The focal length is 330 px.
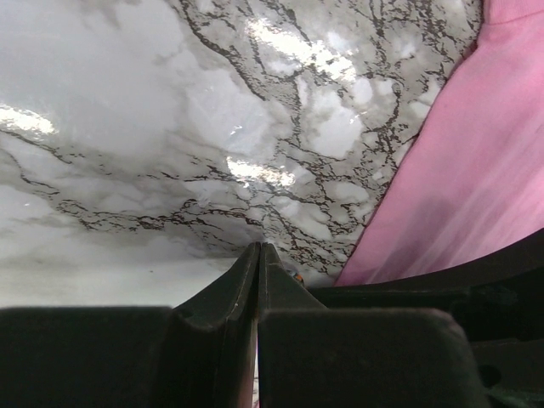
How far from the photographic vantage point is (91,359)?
3.1 centimetres

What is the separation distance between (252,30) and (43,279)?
0.116 meters

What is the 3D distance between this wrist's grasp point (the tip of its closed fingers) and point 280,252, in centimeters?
1.4

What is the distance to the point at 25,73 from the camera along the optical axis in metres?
0.089

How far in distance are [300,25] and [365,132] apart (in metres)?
0.051

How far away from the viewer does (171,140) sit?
0.113 metres

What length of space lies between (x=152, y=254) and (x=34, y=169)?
0.169 ft

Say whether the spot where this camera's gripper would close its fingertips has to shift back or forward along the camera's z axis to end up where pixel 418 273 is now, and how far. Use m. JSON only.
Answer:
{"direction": "forward", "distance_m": 0.059}

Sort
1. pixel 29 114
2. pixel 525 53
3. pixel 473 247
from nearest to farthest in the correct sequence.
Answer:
1. pixel 29 114
2. pixel 525 53
3. pixel 473 247

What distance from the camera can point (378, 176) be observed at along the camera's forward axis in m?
0.155

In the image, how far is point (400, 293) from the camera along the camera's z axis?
158 mm

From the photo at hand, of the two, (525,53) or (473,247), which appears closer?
(525,53)

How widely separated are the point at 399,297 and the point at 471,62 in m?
0.107

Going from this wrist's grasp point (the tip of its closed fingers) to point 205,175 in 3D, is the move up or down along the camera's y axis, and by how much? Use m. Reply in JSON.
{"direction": "up", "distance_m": 0.031}

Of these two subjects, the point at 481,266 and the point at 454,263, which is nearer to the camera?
the point at 481,266

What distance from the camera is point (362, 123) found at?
0.136m

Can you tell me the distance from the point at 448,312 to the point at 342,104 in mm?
107

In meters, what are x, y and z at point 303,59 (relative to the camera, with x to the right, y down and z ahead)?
(0.010, -0.051, 0.113)

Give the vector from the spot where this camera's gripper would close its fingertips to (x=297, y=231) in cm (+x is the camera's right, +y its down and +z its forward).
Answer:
(1.7, -0.8, 0.7)

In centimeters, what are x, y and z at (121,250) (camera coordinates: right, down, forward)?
(-5.9, 1.6, 12.9)

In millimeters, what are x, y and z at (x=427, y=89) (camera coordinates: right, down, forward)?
(64, -49, 138)

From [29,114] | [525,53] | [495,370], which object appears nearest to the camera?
[29,114]

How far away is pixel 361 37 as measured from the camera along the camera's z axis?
11.6cm

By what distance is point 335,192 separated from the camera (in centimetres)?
15.1

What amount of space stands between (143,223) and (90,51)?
0.060 metres

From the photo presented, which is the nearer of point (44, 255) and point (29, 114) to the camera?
point (29, 114)

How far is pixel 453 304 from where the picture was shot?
150 mm
